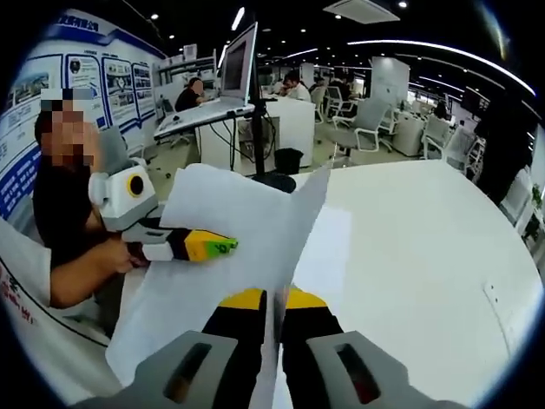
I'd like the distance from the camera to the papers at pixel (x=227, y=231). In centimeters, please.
approx. 19.0 cm
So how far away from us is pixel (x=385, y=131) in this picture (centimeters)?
approx. 252.6 cm
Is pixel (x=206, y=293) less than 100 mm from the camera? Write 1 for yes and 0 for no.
0
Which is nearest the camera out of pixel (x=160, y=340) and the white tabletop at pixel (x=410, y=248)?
pixel (x=160, y=340)
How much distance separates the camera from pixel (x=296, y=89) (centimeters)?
approx. 230.5 cm
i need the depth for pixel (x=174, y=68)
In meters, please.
approx. 3.034 m
